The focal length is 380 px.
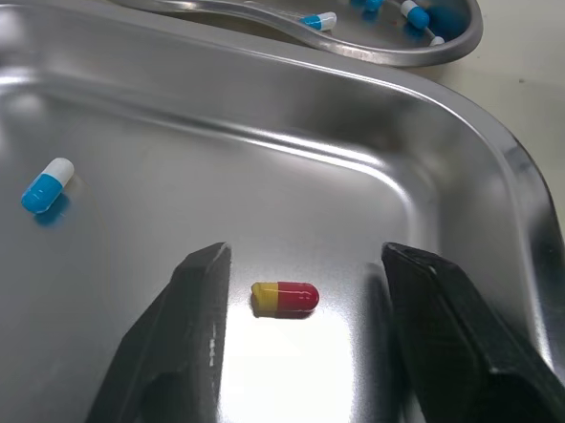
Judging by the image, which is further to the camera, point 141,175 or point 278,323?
point 141,175

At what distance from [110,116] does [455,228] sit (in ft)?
0.395

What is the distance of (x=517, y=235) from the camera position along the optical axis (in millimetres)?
93

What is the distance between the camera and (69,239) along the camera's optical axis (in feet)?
0.343

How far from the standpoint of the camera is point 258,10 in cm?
14.0

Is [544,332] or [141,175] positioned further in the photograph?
[141,175]

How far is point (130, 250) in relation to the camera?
0.104m

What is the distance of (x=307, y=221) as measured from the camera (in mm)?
116

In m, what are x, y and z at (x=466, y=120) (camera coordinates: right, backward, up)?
(0.056, -0.116, 0.028)

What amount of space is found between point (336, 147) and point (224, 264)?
0.197 ft

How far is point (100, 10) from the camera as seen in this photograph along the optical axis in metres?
0.130

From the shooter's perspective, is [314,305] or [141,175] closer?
[314,305]

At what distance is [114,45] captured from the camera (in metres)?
0.130

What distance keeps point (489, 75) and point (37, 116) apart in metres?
0.189

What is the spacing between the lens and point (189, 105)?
0.136 metres

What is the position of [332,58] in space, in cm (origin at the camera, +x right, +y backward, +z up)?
(1.7, -12.7, 5.1)

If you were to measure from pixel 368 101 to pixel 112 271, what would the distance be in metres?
0.094

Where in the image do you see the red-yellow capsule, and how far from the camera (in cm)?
[284,297], 9.6 cm
